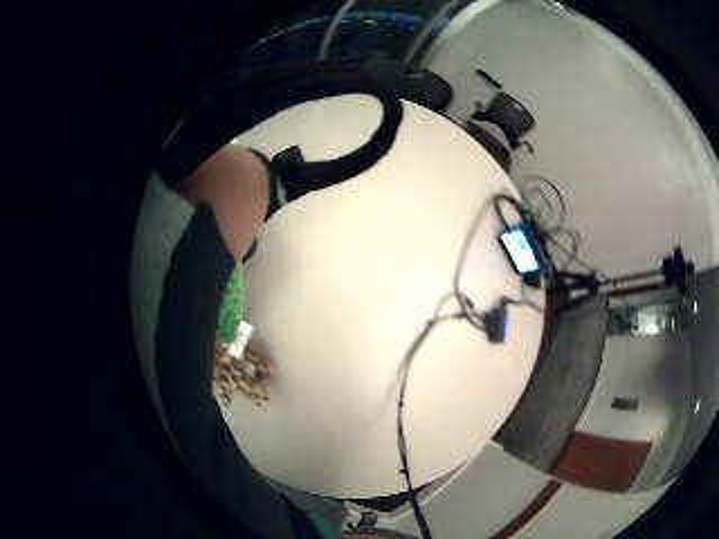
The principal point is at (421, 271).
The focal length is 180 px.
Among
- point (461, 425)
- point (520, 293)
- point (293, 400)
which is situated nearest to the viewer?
point (293, 400)

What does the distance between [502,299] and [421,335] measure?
0.787 ft

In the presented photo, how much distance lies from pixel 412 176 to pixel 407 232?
0.160m

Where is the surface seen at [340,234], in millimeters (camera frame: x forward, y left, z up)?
(312, 148, 68)

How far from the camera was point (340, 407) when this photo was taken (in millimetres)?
240

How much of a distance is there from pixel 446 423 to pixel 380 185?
0.539 meters

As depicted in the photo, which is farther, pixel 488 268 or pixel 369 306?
pixel 488 268

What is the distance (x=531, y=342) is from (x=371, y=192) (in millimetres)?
584

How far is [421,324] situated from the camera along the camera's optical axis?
34.0 cm

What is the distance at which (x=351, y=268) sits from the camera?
0.308 m

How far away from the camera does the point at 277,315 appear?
0.774ft

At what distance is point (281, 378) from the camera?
0.689ft

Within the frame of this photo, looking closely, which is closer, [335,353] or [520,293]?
[335,353]

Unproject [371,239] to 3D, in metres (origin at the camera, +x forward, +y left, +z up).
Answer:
(0.336, 0.094, 0.061)

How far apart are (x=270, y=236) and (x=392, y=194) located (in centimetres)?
26.3

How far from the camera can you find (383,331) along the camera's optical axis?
1.008ft

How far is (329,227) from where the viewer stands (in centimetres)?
30.5

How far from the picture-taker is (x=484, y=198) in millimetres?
504

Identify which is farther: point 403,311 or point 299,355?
point 403,311

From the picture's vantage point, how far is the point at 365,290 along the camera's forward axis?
311 millimetres

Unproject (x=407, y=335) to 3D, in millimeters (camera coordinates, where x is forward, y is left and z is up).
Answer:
(324, 25, -117)

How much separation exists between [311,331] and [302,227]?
7.18 inches

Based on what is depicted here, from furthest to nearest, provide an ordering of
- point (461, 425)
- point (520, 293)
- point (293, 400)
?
point (520, 293)
point (461, 425)
point (293, 400)
